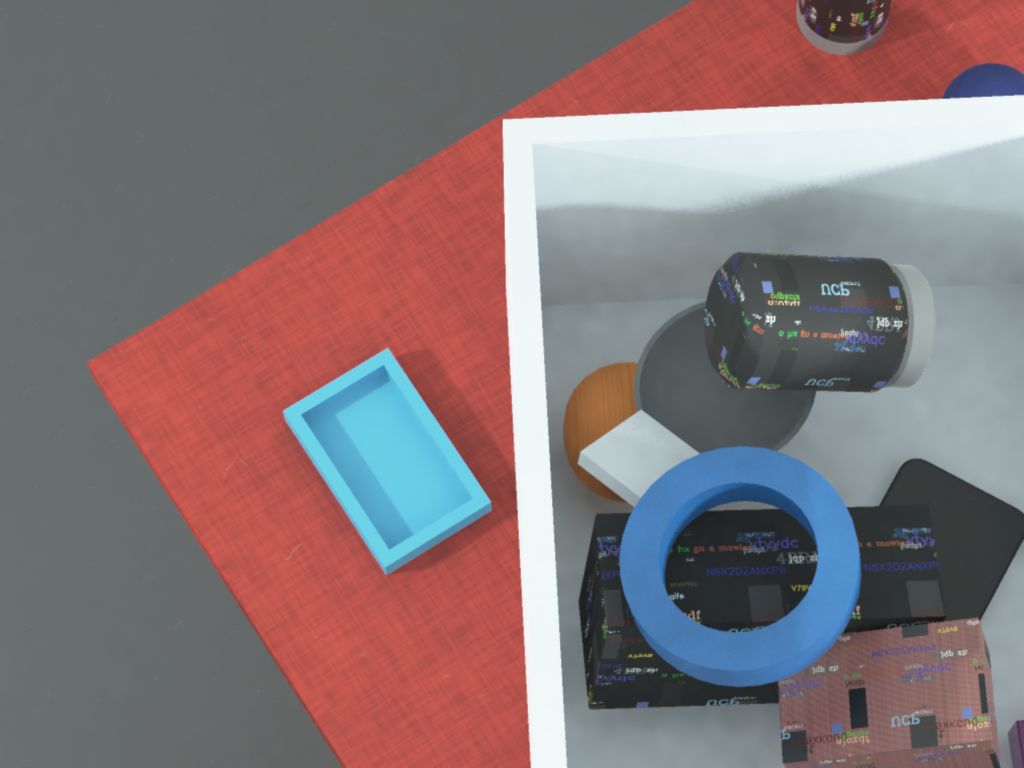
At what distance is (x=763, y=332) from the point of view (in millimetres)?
1412

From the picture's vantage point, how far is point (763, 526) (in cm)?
145.1

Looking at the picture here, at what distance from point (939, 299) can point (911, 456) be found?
92 mm

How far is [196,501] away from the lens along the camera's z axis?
61.91 inches

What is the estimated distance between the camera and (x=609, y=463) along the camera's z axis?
1.459m

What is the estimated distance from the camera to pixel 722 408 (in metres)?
1.508

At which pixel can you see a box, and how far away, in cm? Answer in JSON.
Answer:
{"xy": [894, 701], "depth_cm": 141.1}

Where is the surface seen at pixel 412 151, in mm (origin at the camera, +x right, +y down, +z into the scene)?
(-80, -187, 2363)

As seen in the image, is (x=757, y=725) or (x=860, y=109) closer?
(x=860, y=109)

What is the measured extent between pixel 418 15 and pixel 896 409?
3.025ft

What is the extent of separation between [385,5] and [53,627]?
57.9cm

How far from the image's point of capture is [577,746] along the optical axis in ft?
5.000

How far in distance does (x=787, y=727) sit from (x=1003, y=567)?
0.629 feet

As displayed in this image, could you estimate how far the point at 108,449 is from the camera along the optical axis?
2281 mm

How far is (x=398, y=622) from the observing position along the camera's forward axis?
1550 millimetres

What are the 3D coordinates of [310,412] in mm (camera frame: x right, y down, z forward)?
(-108, 15, 1578)
